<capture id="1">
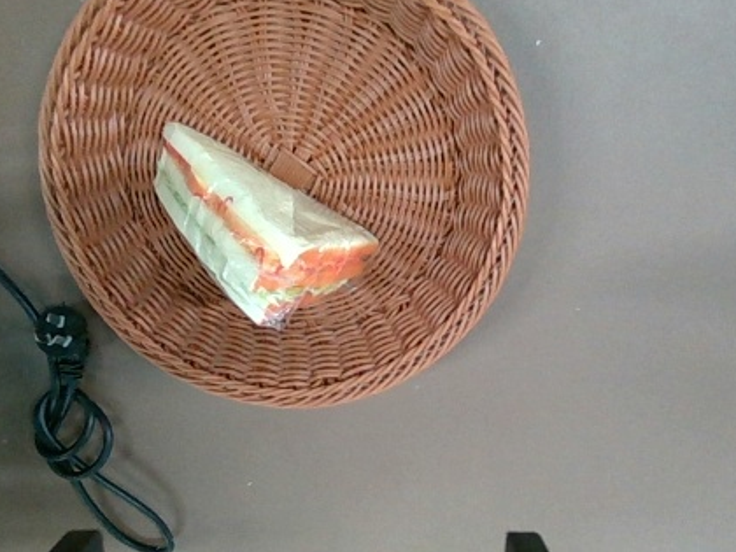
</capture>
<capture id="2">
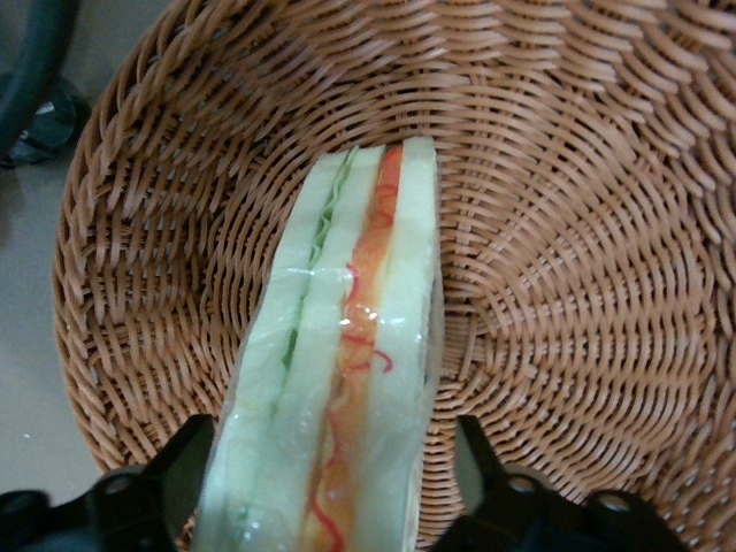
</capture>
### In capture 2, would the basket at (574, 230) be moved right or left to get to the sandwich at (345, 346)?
Left.

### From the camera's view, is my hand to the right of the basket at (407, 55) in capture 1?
No.

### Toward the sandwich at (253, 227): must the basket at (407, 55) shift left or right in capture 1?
Left.

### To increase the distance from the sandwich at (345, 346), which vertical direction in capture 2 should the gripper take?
Down.

